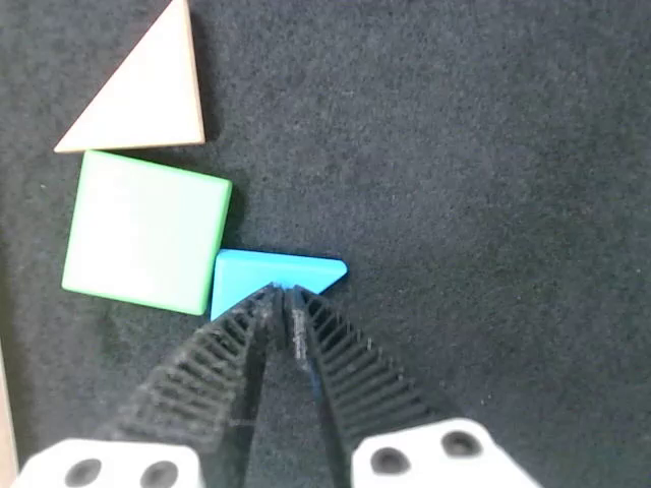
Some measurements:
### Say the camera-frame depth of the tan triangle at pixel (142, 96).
11.7 cm

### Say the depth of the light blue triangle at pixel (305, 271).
12.6 cm

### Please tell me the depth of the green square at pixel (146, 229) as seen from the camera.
11.7 cm

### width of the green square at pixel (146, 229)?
3.7 cm

